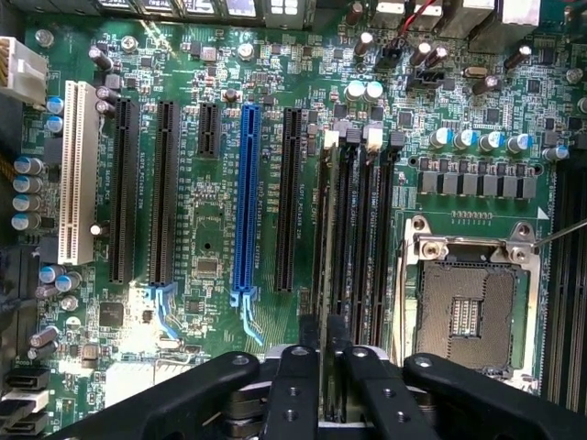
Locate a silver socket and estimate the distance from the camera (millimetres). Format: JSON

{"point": [472, 312], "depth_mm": 186}

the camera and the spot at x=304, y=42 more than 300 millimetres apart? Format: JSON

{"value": false}

